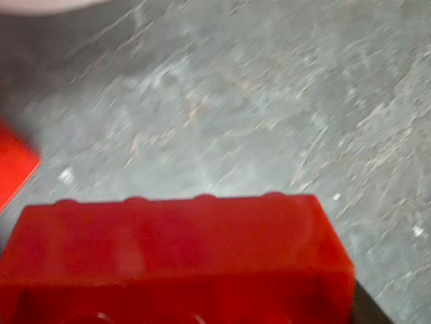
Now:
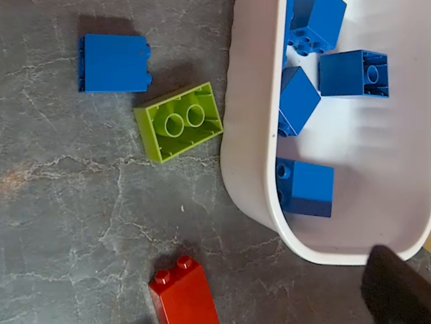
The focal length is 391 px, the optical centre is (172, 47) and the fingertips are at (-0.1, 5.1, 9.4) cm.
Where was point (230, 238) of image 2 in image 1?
[41, 44]
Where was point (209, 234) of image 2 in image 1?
out of view
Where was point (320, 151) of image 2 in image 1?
out of view
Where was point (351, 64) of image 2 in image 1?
out of view
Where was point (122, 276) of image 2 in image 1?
out of view
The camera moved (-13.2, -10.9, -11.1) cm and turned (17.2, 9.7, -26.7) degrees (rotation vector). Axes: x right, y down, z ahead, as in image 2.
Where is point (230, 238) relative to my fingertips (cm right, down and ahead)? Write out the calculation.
Same point in image 1: (41, 44)
Lens distortion: small
With the camera's turn undone = (41, 44) rotated by (-17.2, -9.7, 26.7) degrees = (-50, 83)
Shift in x = -50 − 230 = -280 px
Pixels from centre = -50 − 172 = -222 px
Depth = (focal length × move right − pixels from centre × move ahead) / shift = (391 × (-13.2) − (-222) × (-11.1)) / (-280) = (-5161.2 − 2464.2) / (-280) = -7625.4 / (-280) = 27.2 cm
Right of the camera ≈ 4.0 cm
Down from the camera ≈ 12.4 cm
Offset = (right, down, depth) − fingertips = (4.0, 12.4, 27.2) − (-0.1, 5.1, 9.4) = (4.1, 7.3, 17.8) cm
Would closing now pinch that exact spot? no
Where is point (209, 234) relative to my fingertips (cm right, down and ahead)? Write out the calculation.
Same point in image 1: out of view, so can't triangulate
Estimated depth ≈ 26.4 cm
Right of the camera ≈ 2.5 cm
Down from the camera ≈ 11.8 cm
Offset = (right, down, depth) − fingertips = (2.5, 11.8, 26.4) − (-0.1, 5.1, 9.4) = (2.6, 6.7, 17.0) cm
Would closing now pinch that exact spot? no
